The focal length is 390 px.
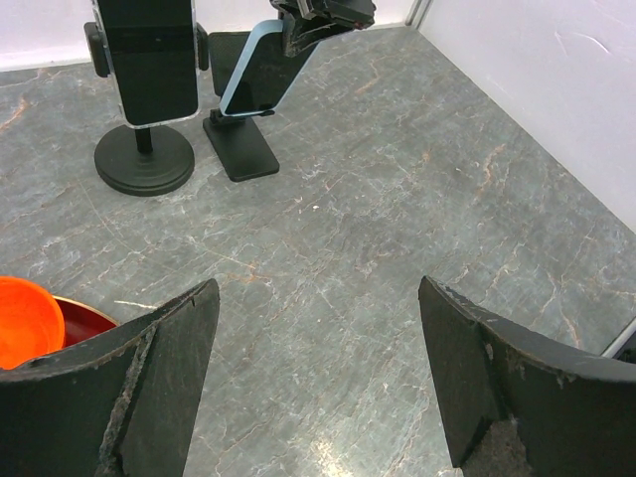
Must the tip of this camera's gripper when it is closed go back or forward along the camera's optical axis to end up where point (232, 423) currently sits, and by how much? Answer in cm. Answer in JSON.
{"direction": "forward", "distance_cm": 19.8}

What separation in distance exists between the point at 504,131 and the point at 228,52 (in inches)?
20.97

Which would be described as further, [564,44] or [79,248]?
[564,44]

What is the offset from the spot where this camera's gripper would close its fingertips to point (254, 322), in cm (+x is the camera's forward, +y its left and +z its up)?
(25.5, 7.0, -6.7)

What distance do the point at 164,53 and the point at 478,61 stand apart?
0.71 metres

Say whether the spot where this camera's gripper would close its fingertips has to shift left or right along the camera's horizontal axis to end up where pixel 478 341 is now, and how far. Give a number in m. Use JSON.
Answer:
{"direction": "right", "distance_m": 0.039}

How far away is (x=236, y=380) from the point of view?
36.9 centimetres

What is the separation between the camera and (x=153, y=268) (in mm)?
408

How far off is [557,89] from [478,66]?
0.577ft

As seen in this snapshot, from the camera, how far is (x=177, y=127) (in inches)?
20.58

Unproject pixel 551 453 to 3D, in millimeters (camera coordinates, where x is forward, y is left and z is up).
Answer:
(66, -39, -37)

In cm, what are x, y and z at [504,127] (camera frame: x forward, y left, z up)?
(73.4, -34.3, 21.3)

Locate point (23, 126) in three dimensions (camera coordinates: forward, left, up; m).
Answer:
(0.461, 0.360, 0.136)

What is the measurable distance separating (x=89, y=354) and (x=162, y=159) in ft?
1.41

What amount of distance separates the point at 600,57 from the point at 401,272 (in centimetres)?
53.2

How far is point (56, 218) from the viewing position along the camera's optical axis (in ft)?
1.34

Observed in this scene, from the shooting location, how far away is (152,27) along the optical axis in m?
0.31

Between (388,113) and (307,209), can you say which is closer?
(307,209)

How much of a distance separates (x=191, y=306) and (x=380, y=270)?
378mm

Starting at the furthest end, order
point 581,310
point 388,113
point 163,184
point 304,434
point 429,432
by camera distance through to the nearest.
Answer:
point 388,113
point 581,310
point 163,184
point 429,432
point 304,434

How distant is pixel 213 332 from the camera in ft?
0.47

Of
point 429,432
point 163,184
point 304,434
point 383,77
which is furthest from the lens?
point 383,77

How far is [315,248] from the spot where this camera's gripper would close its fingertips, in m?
0.33

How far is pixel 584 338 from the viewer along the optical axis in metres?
0.51

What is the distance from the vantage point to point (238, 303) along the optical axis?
1.347 ft

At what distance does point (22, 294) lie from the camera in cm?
31.5

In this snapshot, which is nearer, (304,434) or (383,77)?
(304,434)
